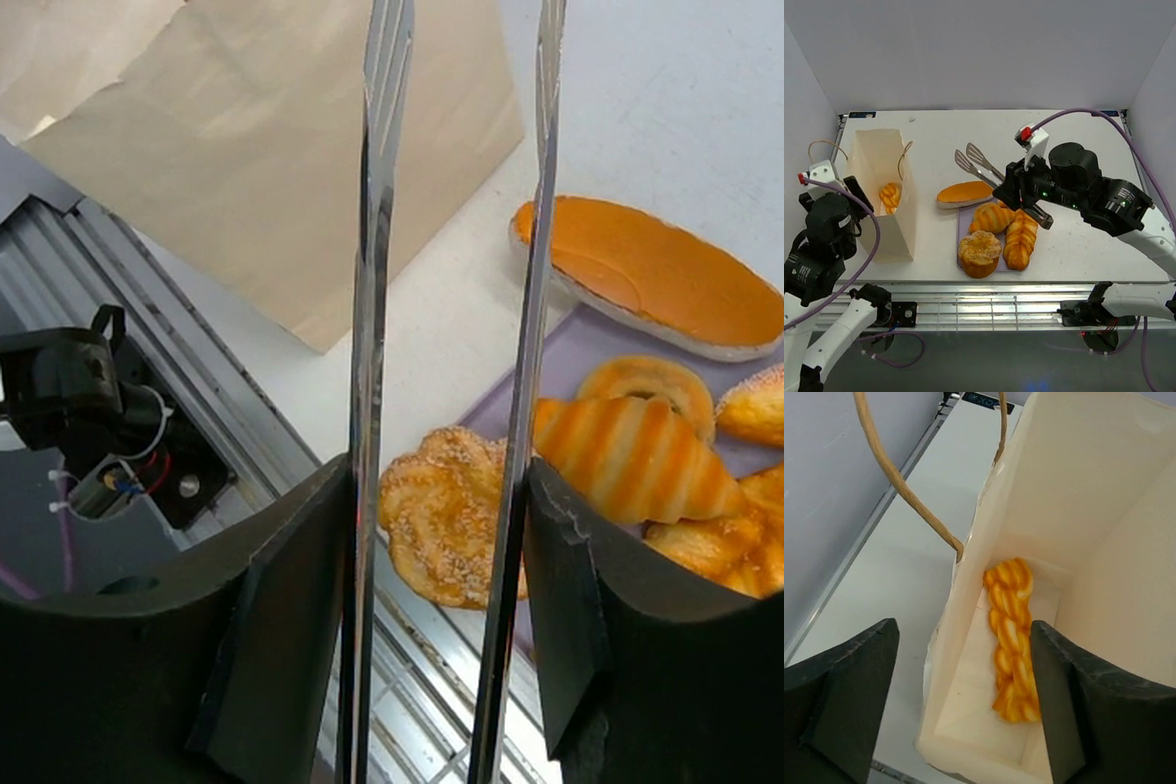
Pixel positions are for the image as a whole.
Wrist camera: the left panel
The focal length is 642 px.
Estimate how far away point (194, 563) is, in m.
0.085
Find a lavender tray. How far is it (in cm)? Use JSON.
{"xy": [589, 334], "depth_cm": 49.3}
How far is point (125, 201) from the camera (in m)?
0.315
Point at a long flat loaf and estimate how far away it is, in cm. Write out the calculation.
Location: (648, 275)
Opposite edges: (642, 330), (687, 231)
Apparent size = √((687 - 642)² + (330 - 231)²) = 109 px
Real size ≈ 7.5 cm
Distance from the camera = focal length · real size / apparent size = 642 · 7.5 / 109 = 44.2 cm
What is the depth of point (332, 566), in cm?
12.2
